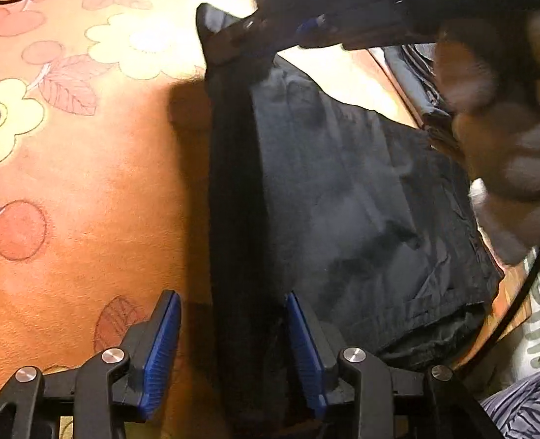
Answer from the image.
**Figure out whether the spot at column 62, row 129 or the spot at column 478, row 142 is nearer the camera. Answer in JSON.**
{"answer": "spot at column 478, row 142"}

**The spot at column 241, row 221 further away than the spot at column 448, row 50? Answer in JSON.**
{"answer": true}

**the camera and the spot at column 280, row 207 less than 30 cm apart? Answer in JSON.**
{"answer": true}

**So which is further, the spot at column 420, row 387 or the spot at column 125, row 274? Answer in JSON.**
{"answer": "spot at column 125, row 274"}

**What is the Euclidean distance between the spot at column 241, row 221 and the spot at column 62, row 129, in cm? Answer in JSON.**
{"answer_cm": 11.0}

